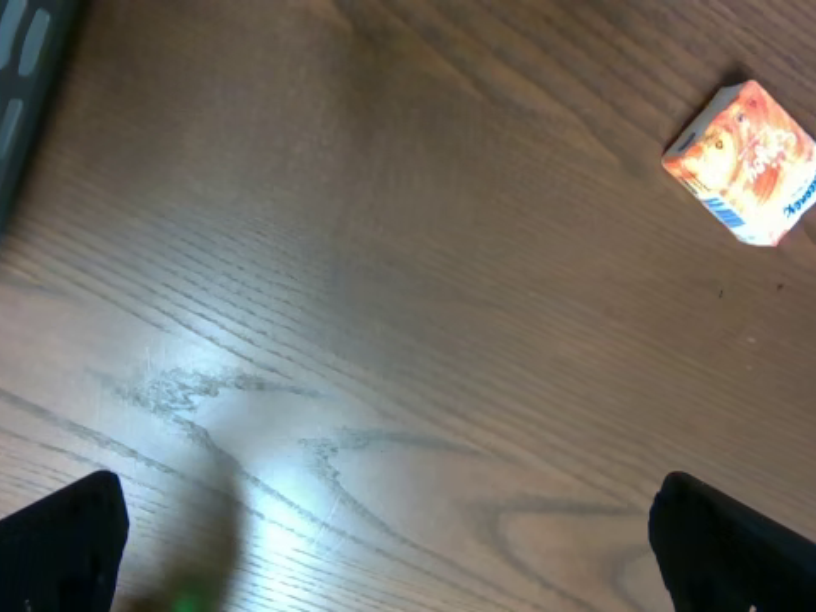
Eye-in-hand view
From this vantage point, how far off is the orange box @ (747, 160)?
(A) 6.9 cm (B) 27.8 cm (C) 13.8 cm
B
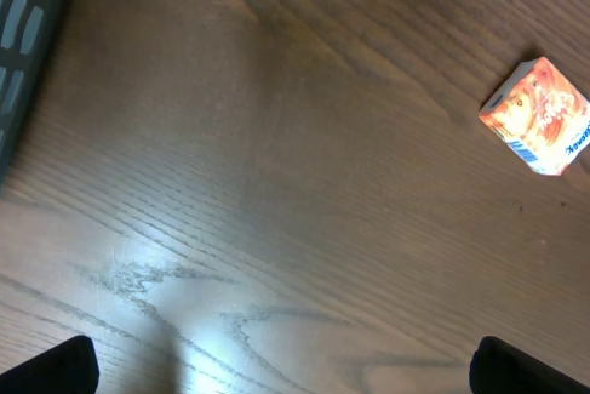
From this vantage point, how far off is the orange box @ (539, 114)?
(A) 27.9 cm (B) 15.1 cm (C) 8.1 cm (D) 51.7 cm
A
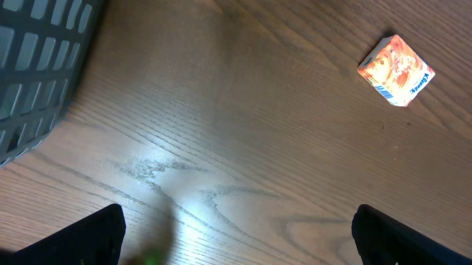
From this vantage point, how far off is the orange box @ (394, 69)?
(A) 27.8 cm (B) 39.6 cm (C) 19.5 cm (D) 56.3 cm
A
